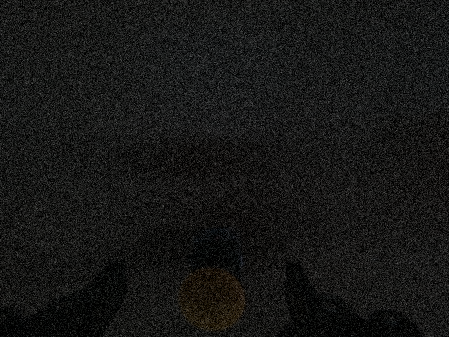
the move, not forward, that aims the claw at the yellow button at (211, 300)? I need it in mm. Needs 2 mm right and 11 mm down to point at the yellow button at (211, 300).
